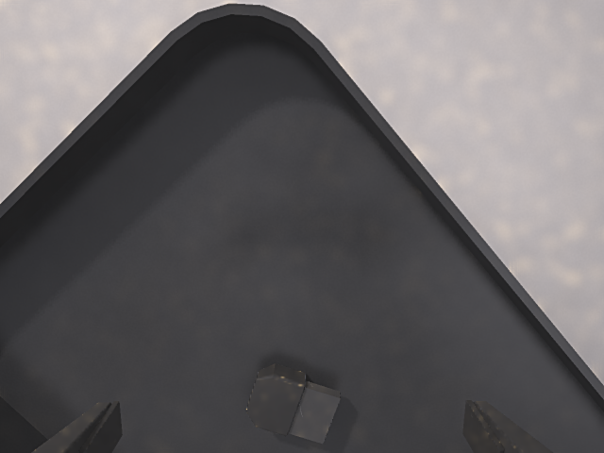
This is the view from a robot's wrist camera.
Compared to the spot at x=357, y=7, how much farther from the lens is the spot at x=518, y=397? (in mm)
=> 26 millimeters.
How far does the camera sit from the tray seen at x=261, y=265? (in mm)
=> 175 millimeters.
Please tell me the depth of the spot at x=587, y=121 as seen from the camera. (in mm)
=> 164 millimeters.
For this image, is the camera closer to the spot at x=73, y=64 or not, when compared with the spot at x=187, y=409?
=> Yes.
What distance separates the spot at x=348, y=121 from the camera? (in mm)
=> 163 millimeters.
